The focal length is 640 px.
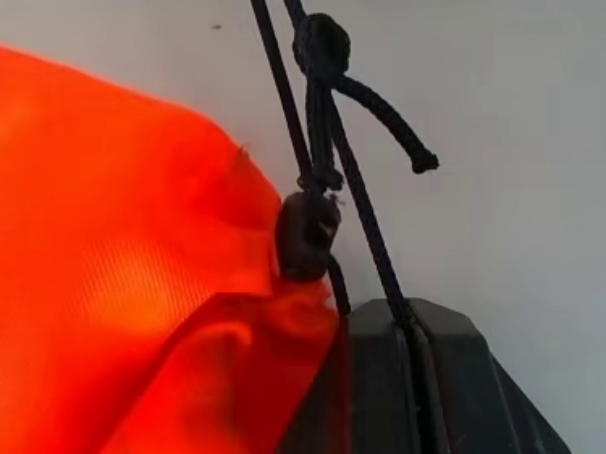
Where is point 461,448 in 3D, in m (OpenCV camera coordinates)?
(0.016, 0.022, 0.061)

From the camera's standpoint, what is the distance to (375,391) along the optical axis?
0.226 ft

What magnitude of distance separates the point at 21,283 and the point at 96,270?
11mm

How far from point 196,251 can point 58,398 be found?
0.089ft

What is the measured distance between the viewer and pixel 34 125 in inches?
4.09

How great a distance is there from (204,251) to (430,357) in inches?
1.39

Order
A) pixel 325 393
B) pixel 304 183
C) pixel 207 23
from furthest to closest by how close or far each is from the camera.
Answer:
pixel 207 23, pixel 304 183, pixel 325 393

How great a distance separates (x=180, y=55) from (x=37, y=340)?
0.180ft

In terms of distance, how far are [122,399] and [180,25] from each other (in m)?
0.069

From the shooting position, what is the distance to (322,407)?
0.070 metres

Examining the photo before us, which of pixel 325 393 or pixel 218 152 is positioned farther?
pixel 218 152

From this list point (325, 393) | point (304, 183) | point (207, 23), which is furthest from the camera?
point (207, 23)

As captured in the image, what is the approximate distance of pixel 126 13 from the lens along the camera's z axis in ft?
0.402

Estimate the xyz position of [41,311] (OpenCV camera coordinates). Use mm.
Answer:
(-36, 12, 89)

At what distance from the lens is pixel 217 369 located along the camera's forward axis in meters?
0.088

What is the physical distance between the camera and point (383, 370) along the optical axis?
0.235 ft

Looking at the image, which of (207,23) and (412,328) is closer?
(412,328)

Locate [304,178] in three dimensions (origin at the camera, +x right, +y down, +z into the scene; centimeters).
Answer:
(0.0, -0.7, 9.5)

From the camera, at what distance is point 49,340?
0.087 meters

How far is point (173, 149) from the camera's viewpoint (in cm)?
9.9

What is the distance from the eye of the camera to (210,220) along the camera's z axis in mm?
92
